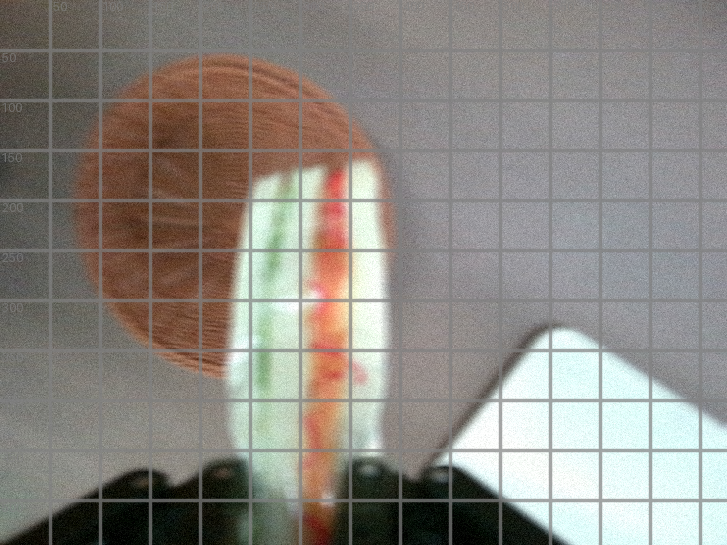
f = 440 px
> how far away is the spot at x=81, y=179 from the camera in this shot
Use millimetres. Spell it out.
Three hundred ninety-one millimetres
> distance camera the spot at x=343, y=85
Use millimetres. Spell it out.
Four hundred twelve millimetres
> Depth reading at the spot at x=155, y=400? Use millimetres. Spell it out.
Five hundred five millimetres
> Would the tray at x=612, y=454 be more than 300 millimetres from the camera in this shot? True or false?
True
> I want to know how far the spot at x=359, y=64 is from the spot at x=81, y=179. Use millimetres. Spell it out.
Two hundred seventy-three millimetres
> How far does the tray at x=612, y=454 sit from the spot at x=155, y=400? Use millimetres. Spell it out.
Five hundred twenty-six millimetres
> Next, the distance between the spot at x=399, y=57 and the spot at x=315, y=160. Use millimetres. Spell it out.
One hundred twenty-two millimetres
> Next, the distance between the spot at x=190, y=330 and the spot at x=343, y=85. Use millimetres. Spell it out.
Two hundred eighty-six millimetres
